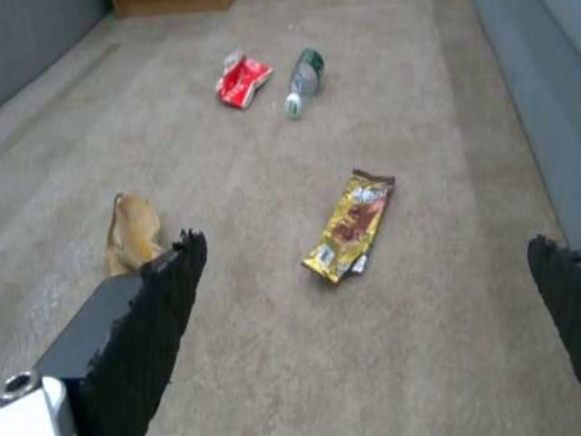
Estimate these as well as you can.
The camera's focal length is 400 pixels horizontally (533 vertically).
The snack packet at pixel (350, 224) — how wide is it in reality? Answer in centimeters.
7.4 centimeters

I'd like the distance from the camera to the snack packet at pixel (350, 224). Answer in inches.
23.8 inches

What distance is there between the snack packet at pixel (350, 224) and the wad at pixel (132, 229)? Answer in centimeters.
31.8 centimeters

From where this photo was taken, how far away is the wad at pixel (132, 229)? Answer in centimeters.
57.4 centimeters

